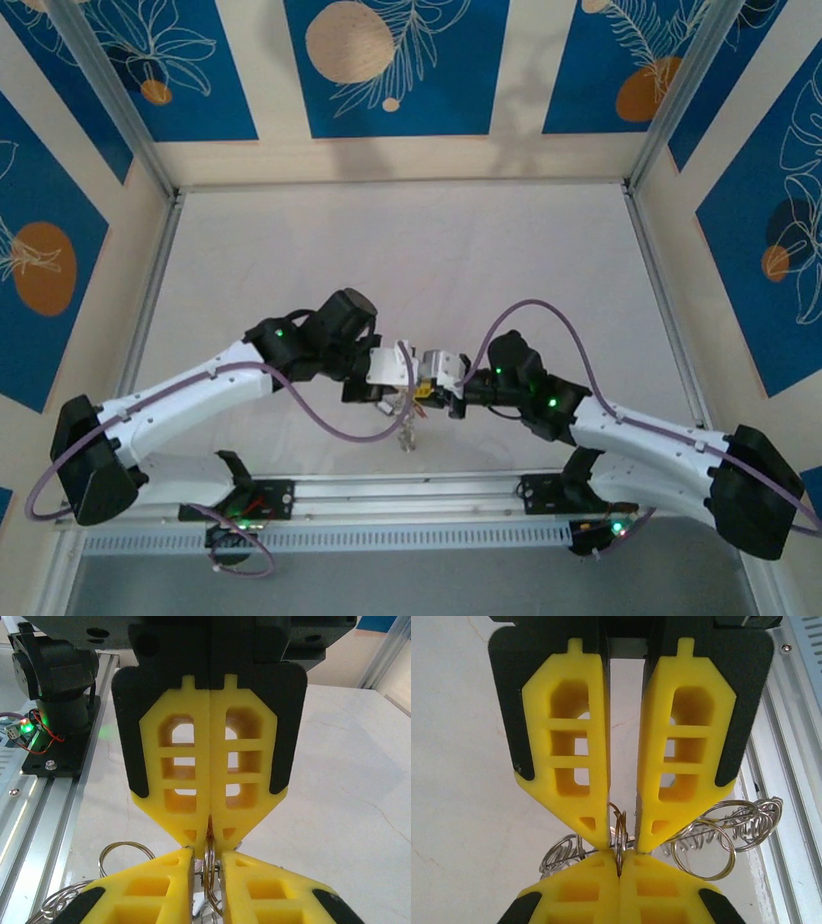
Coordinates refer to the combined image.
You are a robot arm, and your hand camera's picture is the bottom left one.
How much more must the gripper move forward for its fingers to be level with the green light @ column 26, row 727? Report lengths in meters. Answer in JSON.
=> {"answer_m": 0.263}
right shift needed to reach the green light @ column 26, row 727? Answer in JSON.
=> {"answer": false}
